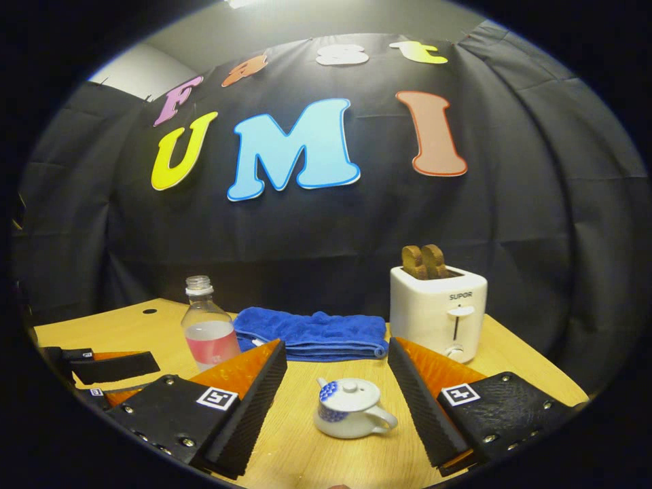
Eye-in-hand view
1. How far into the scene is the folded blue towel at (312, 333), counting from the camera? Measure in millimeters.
About 389 millimetres.
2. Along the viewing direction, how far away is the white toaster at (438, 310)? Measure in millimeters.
About 243 millimetres.
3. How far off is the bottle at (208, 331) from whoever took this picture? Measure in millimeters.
About 172 millimetres.
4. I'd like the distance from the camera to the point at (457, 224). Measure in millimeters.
About 453 millimetres.
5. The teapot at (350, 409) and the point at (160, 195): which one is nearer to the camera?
The teapot at (350, 409).
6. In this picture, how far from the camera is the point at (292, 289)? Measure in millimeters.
About 521 millimetres.
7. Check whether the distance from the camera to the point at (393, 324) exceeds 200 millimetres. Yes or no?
Yes.
